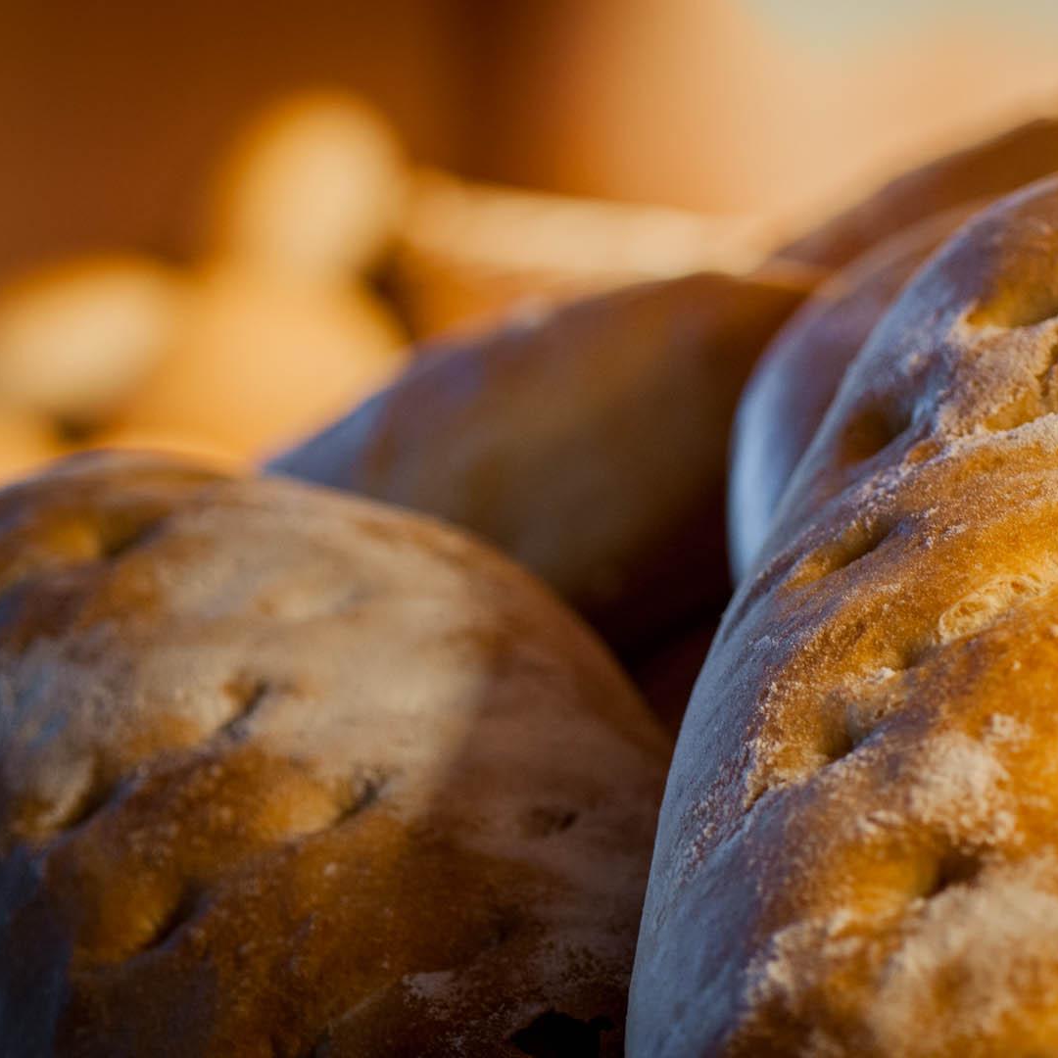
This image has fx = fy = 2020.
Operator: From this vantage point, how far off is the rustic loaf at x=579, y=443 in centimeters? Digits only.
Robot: 37.7
